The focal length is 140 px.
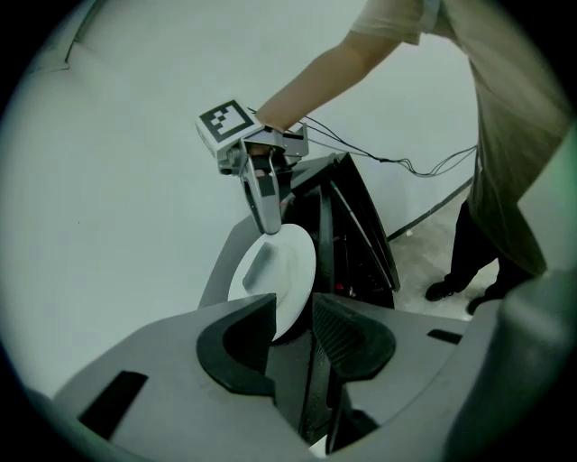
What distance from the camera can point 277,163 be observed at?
0.203 metres

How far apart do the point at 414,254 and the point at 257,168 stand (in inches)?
48.21

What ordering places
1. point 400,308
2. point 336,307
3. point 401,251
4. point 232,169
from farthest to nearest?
1. point 401,251
2. point 400,308
3. point 232,169
4. point 336,307

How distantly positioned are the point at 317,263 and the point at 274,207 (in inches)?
3.84

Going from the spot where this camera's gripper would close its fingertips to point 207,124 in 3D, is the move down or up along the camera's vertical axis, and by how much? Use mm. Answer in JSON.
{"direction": "up", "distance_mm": 185}

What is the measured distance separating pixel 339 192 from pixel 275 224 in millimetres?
149

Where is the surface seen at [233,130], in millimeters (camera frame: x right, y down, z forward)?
(-71, -122, 139)

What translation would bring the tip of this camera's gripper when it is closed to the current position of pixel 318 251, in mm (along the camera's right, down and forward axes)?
(22, -29, 38)

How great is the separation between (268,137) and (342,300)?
196 millimetres

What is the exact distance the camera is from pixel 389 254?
45.7 centimetres

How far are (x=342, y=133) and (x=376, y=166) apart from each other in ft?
0.959

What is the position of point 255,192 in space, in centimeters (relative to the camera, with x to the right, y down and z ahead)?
(-4.9, -5.0, 18.0)

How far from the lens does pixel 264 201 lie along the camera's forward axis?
0.590 feet

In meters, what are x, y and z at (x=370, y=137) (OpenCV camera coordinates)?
(0.370, -0.427, 0.508)

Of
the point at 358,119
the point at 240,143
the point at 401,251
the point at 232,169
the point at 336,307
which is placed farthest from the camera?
the point at 401,251

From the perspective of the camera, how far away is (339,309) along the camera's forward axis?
0.227 ft

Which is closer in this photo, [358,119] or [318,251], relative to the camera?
[318,251]

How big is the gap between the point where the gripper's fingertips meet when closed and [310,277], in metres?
0.019

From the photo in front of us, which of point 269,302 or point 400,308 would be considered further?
point 400,308

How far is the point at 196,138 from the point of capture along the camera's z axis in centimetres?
44.2

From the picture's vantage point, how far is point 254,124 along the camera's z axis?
5.77 inches

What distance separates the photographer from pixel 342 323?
0.062 metres

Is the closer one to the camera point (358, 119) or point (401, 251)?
point (358, 119)

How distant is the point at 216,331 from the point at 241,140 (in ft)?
0.602

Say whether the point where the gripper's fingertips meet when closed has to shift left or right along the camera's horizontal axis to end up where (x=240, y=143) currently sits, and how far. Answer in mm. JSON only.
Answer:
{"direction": "left", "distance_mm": 72}

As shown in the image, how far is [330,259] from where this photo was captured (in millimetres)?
139

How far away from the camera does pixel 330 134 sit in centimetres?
49.7
